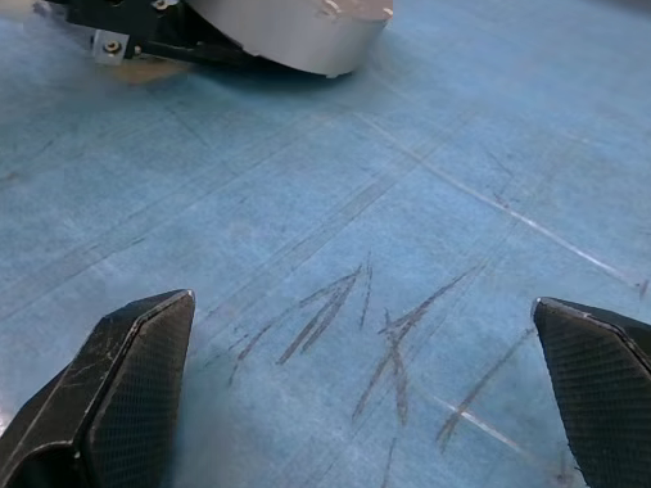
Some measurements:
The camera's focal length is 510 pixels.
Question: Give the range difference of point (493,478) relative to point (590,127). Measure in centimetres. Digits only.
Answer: -10.5

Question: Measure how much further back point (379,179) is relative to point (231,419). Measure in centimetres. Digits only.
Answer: 6.4

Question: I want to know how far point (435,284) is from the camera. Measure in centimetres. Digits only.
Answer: 13.7

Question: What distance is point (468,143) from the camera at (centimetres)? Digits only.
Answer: 18.6

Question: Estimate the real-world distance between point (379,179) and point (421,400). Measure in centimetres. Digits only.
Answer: 7.8

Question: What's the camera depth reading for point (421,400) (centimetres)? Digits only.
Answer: 11.1

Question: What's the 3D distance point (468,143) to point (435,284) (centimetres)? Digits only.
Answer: 7.2

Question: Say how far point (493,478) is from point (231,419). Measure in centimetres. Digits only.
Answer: 5.4

